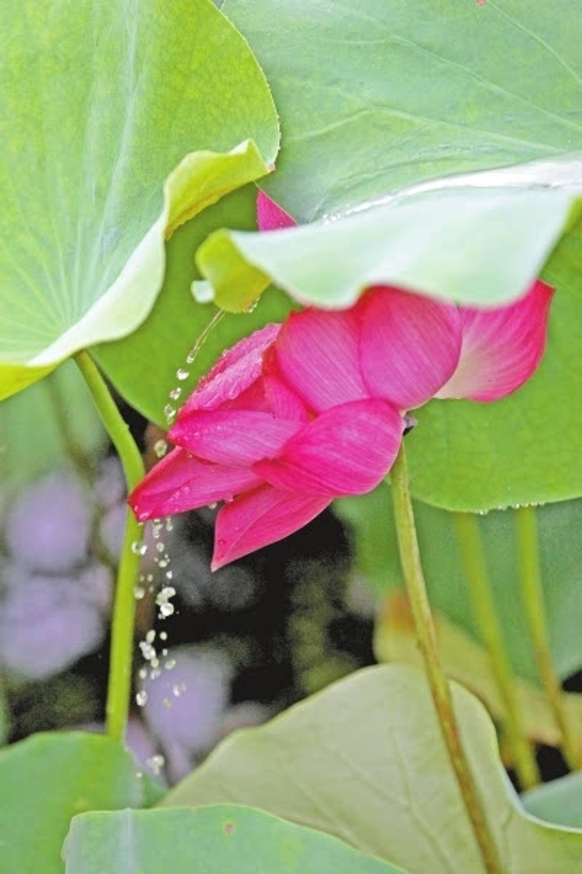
In this image, the depth of the point at column 265, row 22 is roughly 0.846 meters.
In camera coordinates, the point at column 384, row 420 has a depth of 0.702 meters.
The pink lotus flower seen at column 328, row 404 has a depth from the camera of 0.705 meters.
From where the picture was taken, the pink petal seen at column 339, row 450 is about 0.696 meters away.
The depth of the green stem seen at column 435, row 662 is 0.776 meters.
When the point at column 0, row 675 and the point at column 290, row 83 are compared by camera distance, the farther is the point at column 0, row 675.
